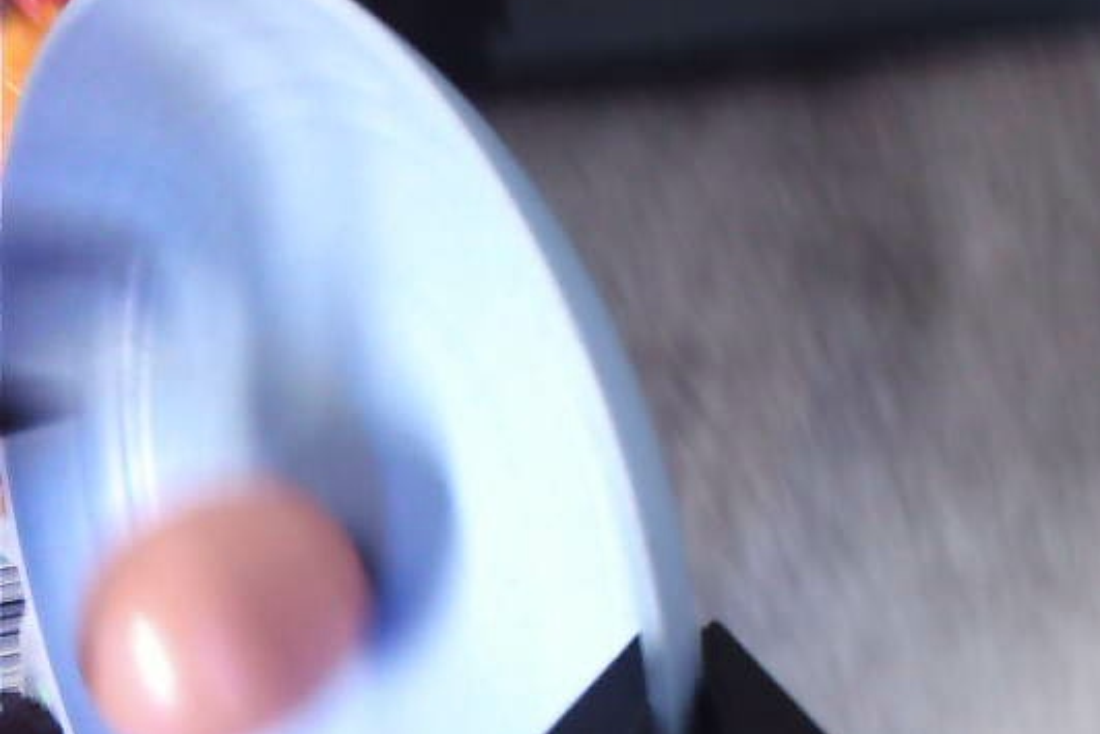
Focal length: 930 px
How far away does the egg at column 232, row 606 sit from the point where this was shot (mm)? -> The egg at column 232, row 606 sits about 164 mm away.
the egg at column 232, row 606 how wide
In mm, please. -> Something like 54 mm.
